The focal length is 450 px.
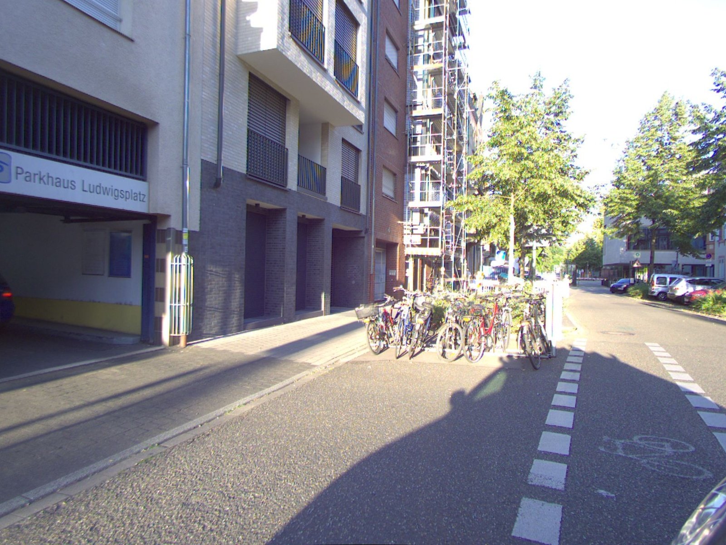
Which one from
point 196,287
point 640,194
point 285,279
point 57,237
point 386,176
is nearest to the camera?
point 196,287

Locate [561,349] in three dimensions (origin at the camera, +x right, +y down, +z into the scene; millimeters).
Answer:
(3787, 1405, 8610)

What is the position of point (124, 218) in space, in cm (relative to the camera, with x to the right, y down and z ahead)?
(-446, -98, 841)

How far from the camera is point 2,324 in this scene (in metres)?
7.89

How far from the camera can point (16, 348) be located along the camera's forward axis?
7.39 meters

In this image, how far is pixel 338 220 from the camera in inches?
572

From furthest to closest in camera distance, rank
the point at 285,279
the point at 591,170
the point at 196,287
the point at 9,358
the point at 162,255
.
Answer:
the point at 591,170 → the point at 285,279 → the point at 196,287 → the point at 162,255 → the point at 9,358

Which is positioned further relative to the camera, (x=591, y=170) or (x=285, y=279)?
(x=591, y=170)

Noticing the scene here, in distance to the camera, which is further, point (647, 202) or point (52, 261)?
point (647, 202)

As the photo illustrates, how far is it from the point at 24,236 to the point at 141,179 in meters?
4.22

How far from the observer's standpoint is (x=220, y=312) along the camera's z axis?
926 centimetres

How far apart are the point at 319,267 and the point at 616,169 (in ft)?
101

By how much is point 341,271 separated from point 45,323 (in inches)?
392

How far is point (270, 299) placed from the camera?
11.8 metres

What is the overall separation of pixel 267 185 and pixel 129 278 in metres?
3.66

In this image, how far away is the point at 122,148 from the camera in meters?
8.69

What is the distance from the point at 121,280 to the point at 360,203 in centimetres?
927

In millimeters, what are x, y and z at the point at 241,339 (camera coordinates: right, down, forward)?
(-2384, 1263, 8826)

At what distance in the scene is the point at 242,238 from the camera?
9895mm

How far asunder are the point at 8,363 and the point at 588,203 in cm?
2156

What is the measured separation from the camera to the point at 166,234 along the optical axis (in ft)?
26.3

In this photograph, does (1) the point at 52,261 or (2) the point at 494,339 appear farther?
(1) the point at 52,261

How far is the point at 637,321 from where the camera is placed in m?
13.9
